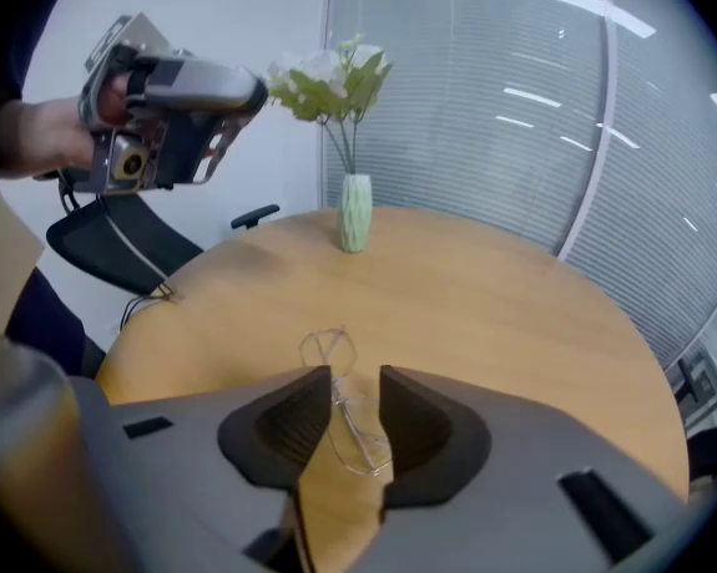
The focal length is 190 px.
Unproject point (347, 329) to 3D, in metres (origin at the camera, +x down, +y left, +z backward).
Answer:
(0.044, 0.011, -0.192)

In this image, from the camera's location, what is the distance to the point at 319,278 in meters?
0.254

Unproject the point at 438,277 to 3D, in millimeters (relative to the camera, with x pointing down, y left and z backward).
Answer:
(-14, -124, -281)

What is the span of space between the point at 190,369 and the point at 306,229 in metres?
0.326

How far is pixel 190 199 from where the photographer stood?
541 millimetres

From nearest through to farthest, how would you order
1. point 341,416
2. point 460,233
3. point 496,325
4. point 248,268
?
point 341,416
point 496,325
point 248,268
point 460,233

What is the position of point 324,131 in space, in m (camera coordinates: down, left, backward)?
(-0.721, 0.154, -0.709)

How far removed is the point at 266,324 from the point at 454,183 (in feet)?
2.308

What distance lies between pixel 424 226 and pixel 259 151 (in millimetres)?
756

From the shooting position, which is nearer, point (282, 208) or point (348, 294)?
point (348, 294)

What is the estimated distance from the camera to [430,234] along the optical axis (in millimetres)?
414

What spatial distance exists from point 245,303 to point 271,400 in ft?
0.559

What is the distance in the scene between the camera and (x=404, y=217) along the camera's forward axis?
501 millimetres

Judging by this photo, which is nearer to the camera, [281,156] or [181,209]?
[181,209]

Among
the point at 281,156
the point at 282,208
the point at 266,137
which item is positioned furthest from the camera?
the point at 282,208

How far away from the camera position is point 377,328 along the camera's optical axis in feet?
0.644

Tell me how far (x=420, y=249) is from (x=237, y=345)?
0.329 meters

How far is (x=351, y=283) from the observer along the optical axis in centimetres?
25.2

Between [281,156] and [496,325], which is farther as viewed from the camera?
[281,156]

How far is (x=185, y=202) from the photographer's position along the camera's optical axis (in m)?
0.531

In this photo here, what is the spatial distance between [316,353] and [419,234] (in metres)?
0.351

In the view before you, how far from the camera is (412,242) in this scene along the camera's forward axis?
37.4 centimetres

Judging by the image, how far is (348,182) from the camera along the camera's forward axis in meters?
0.247
